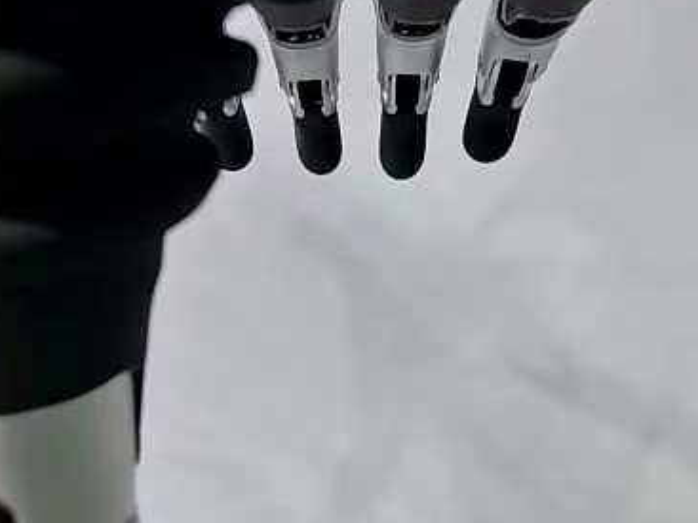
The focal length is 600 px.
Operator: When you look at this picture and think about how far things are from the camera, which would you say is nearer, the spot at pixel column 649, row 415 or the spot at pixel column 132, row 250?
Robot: the spot at pixel column 132, row 250
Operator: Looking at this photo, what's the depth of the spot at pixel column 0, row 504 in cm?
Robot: 7.0cm
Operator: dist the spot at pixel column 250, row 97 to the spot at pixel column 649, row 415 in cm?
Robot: 27.3cm
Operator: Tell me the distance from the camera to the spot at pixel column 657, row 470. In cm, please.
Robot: 33.3cm
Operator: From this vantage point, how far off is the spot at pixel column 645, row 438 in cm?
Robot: 32.8cm
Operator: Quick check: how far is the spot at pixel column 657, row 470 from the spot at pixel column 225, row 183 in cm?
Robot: 29.0cm
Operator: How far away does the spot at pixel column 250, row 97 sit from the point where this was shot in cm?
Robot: 21.6cm
